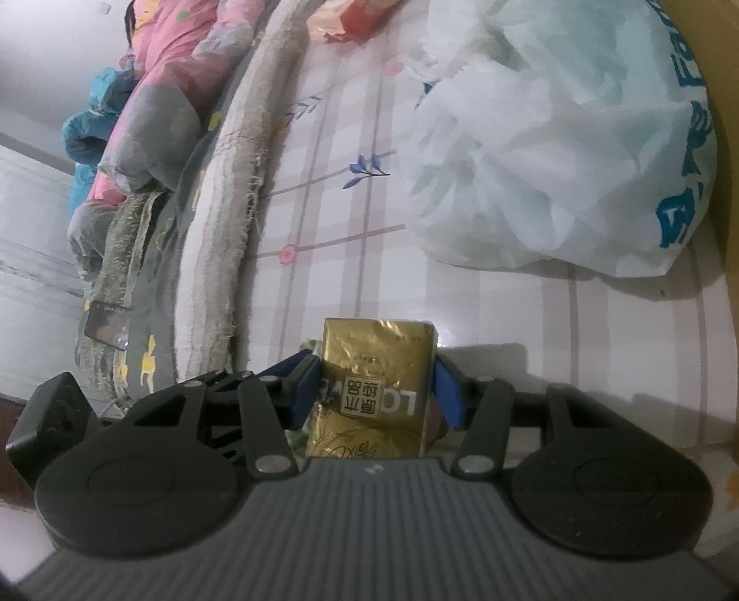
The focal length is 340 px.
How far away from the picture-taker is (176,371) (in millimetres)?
288

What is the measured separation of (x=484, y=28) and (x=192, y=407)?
17.9 cm

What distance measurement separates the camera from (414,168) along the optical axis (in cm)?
17.1

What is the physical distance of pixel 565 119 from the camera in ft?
0.29

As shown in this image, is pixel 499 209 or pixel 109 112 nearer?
pixel 499 209

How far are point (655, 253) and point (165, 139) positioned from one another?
2.167 feet

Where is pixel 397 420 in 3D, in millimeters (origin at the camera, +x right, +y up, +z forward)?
(9, -53, 125)

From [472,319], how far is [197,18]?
1.49m

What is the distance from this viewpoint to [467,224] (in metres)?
0.16

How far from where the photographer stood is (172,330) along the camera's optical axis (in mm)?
305

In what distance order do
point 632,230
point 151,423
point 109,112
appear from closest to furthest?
point 151,423 < point 632,230 < point 109,112

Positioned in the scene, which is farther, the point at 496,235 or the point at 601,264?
the point at 496,235

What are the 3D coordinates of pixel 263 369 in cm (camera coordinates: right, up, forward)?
(-10.1, -7.7, 29.2)

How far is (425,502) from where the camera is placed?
48mm

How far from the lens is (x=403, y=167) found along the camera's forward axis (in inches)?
7.17

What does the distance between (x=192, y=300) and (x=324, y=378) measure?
0.770 ft

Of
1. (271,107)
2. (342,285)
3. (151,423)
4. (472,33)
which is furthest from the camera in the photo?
(271,107)

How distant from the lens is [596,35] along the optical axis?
0.09 metres

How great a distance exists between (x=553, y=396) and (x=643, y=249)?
0.08 m

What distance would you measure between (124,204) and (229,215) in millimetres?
533

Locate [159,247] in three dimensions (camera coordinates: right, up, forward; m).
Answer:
(-0.370, 0.062, 0.507)

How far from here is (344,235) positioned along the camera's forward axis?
28.3cm
